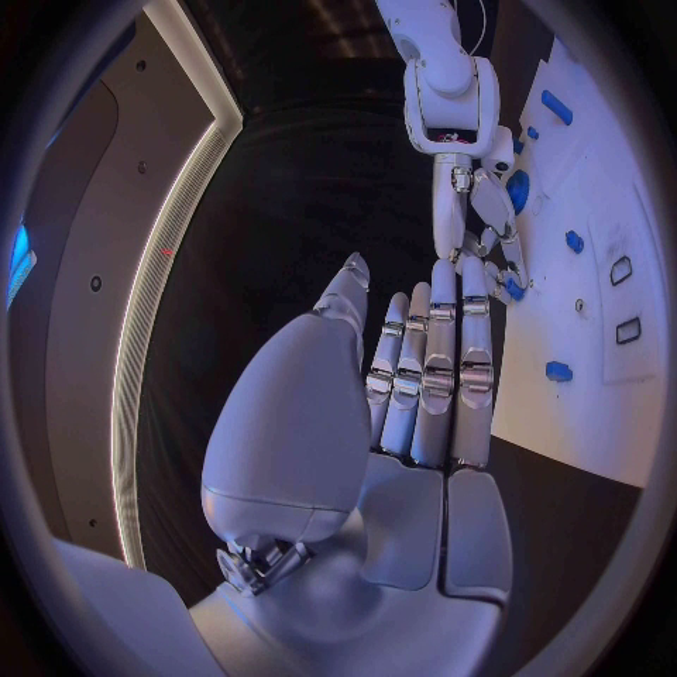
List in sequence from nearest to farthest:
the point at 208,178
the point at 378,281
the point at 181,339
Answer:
1. the point at 378,281
2. the point at 181,339
3. the point at 208,178

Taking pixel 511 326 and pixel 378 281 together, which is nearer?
pixel 511 326

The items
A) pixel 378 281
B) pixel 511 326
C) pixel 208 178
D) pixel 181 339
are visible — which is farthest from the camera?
pixel 208 178

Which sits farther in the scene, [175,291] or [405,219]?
[175,291]

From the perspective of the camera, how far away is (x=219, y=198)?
941 millimetres

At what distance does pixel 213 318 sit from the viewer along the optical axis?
74.3 cm

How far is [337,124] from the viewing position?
2.645 feet

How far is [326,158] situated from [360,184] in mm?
251

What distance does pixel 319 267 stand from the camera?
652 mm

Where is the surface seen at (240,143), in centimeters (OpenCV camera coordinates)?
(-79.1, -121.7, 106.5)

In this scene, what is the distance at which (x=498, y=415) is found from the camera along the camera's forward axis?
7.53 inches

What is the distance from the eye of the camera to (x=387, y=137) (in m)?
0.705

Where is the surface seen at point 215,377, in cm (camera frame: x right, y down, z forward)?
(-52.6, 12.8, 68.5)

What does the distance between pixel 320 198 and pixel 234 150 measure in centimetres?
106.7

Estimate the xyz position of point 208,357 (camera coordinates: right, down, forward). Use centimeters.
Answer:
(-58.5, 6.6, 71.4)

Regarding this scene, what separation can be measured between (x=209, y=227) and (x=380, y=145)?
992mm

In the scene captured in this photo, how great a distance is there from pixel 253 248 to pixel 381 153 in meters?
0.666

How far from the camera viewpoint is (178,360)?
77.2 centimetres

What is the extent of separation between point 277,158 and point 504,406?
4.104 feet

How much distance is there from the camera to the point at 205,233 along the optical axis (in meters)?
0.899

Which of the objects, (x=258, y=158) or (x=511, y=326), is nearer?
(x=511, y=326)

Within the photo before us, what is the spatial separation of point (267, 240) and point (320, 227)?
0.245m

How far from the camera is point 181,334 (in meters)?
0.796
